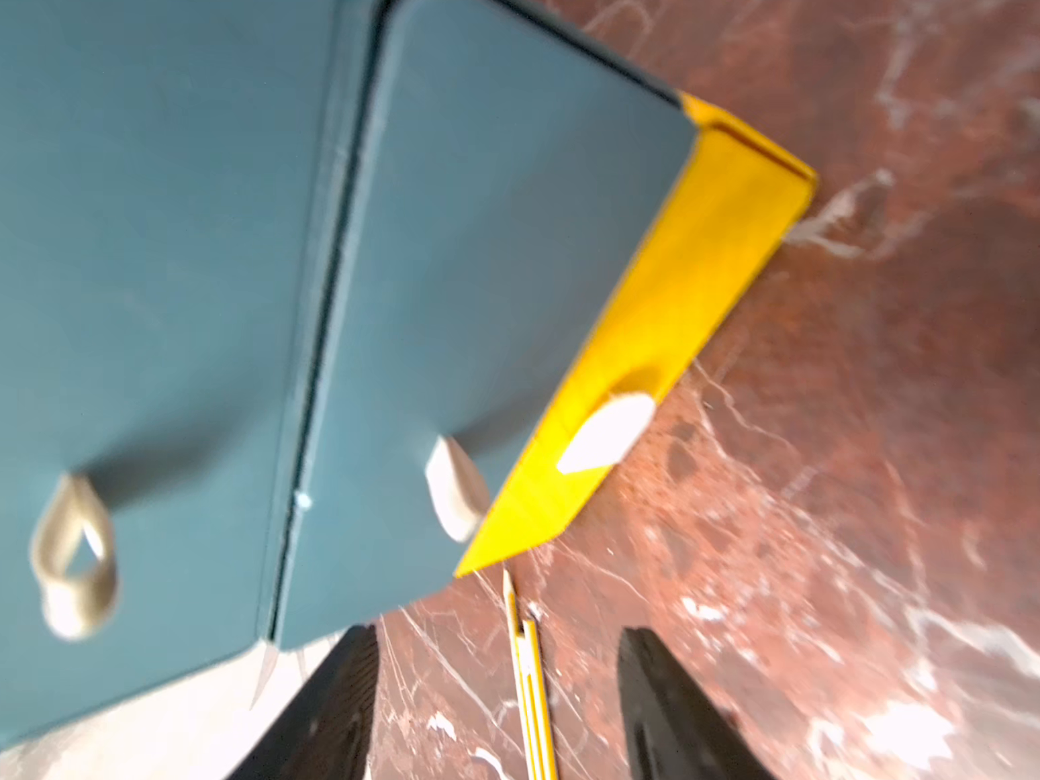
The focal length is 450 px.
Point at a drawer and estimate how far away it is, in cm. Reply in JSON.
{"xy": [522, 152], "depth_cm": 7.7}
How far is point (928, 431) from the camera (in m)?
0.130
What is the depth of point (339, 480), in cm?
11.2
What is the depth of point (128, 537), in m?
0.096
